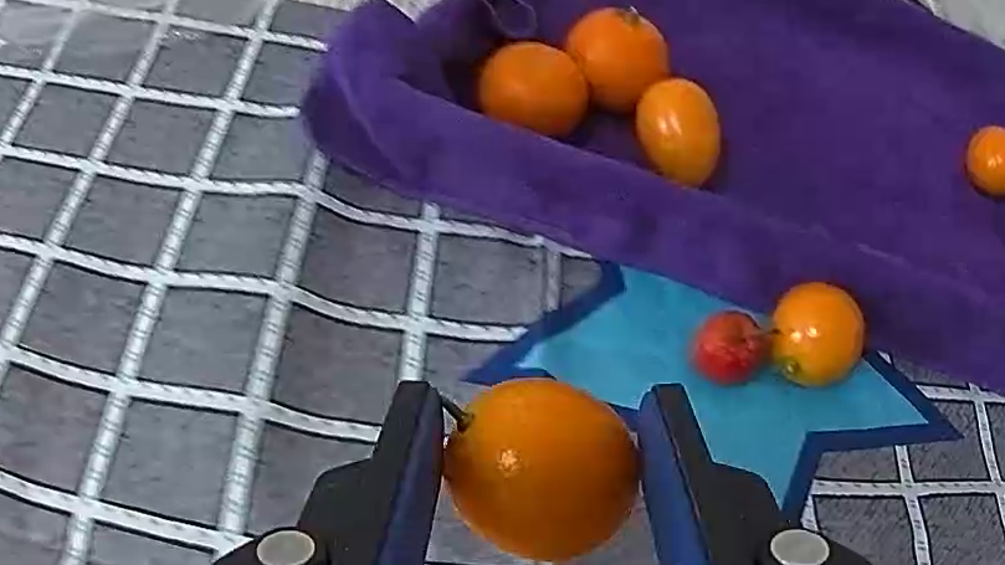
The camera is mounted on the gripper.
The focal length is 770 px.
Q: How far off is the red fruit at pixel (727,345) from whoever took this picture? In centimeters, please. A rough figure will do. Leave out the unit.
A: 23
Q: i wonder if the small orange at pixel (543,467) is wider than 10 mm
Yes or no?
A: yes
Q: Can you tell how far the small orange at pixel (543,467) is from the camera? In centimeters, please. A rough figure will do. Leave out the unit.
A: 10
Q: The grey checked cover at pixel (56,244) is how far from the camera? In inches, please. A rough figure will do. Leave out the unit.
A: 9
